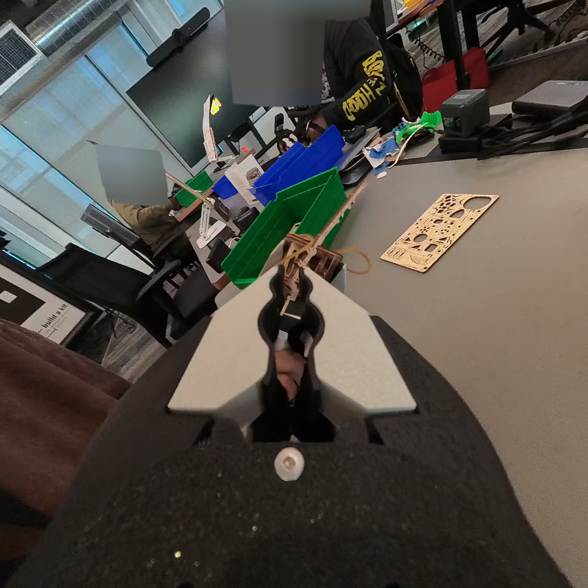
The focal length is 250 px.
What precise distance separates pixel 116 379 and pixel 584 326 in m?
0.51

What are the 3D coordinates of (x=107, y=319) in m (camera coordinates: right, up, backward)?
(-3.114, -0.427, -4.122)

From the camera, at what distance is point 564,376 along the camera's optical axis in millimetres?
209

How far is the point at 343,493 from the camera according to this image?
0.149ft

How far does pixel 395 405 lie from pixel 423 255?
1.211 feet

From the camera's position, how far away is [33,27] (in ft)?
9.09

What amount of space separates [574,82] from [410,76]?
109.9cm

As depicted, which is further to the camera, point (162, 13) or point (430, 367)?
point (162, 13)

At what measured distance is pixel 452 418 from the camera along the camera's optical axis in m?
0.06

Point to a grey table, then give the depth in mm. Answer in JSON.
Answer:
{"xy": [477, 365], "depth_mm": 250}

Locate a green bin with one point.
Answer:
[286, 229]

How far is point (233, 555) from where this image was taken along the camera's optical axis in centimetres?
3.9

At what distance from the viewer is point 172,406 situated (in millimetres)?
64

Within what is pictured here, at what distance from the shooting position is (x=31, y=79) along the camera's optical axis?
293.5cm

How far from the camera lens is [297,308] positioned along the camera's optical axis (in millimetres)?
268

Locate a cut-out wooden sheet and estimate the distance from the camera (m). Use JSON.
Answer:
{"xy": [439, 232], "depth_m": 0.390}

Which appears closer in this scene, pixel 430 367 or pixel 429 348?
pixel 430 367

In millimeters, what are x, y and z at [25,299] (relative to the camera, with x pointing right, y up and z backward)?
(-521, -10, -479)

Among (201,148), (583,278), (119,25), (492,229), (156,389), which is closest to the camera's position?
(156,389)

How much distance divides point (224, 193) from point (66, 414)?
5.302 feet
